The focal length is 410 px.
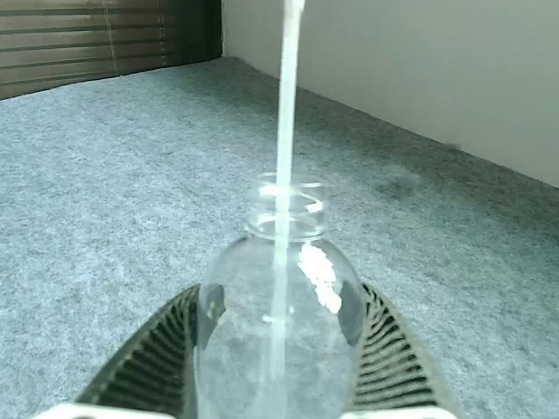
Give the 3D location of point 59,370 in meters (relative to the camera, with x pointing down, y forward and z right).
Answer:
(0.090, 0.230, -0.122)

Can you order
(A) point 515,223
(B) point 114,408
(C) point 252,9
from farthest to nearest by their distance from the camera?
(C) point 252,9
(A) point 515,223
(B) point 114,408

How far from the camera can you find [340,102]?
23.42 inches

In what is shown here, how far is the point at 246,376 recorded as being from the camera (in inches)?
4.08

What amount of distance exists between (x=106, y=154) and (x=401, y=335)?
41.0cm

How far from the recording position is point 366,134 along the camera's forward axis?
50.9 cm

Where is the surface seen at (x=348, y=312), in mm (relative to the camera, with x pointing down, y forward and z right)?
(27, 105, 18)

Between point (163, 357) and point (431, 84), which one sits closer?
point (163, 357)

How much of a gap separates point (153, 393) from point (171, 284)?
210 mm

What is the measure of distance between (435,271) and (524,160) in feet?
0.707

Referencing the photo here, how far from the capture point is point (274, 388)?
0.103m

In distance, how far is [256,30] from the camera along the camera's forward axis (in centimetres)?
67.9

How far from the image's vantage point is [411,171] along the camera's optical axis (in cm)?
43.6

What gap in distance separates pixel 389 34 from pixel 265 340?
19.34 inches

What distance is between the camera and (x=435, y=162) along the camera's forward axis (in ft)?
1.494

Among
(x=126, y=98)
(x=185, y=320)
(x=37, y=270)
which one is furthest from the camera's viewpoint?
(x=126, y=98)

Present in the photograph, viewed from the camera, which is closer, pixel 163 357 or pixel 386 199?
pixel 163 357

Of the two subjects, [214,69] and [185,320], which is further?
[214,69]

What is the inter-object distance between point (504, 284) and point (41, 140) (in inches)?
18.55

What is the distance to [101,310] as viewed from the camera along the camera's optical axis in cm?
26.6

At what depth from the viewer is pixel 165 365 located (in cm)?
9.1

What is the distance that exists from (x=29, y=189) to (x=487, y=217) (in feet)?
1.362

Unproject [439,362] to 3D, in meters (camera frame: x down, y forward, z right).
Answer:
(0.091, 0.243, 0.095)
